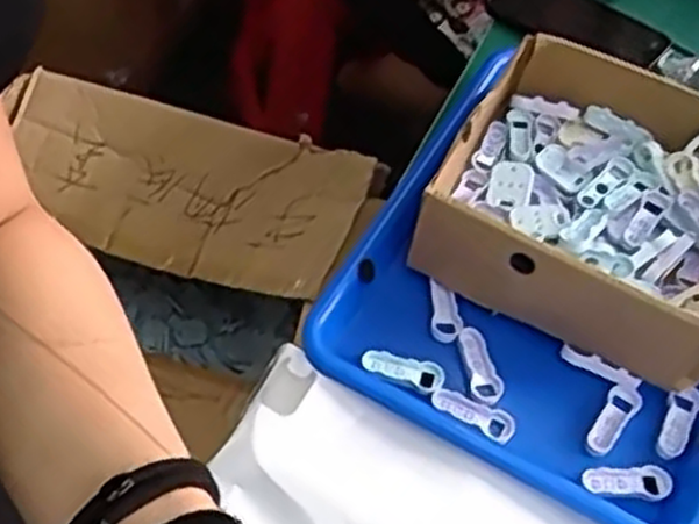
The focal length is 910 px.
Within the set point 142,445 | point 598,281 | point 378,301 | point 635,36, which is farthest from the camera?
point 635,36

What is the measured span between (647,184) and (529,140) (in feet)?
0.29

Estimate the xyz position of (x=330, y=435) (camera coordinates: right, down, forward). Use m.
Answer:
(-0.012, 0.103, 0.541)

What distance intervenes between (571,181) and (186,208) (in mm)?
448

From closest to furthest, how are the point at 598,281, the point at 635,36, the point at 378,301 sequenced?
1. the point at 598,281
2. the point at 378,301
3. the point at 635,36

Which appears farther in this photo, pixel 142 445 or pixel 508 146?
pixel 508 146

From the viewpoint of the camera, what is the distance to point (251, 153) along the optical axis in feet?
3.14

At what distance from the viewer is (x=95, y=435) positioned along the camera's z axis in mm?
301

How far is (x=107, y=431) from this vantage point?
30.2 cm

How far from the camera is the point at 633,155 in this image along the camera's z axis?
2.189 ft

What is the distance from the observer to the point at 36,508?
29.3 cm

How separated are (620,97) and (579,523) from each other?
1.040 ft

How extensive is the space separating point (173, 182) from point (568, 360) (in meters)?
0.51

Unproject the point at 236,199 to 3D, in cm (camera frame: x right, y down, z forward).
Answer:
(-12.1, -6.7, 95.7)

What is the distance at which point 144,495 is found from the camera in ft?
0.86

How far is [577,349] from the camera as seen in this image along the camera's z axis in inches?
23.09

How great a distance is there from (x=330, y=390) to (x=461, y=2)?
63.6cm

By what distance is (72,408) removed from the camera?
305mm

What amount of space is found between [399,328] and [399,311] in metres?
0.01

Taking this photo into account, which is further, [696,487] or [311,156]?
[311,156]

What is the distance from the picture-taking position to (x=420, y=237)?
1.930 ft

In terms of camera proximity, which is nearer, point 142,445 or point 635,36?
point 142,445

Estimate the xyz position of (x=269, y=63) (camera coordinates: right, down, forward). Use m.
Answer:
(-0.144, -0.355, 1.603)
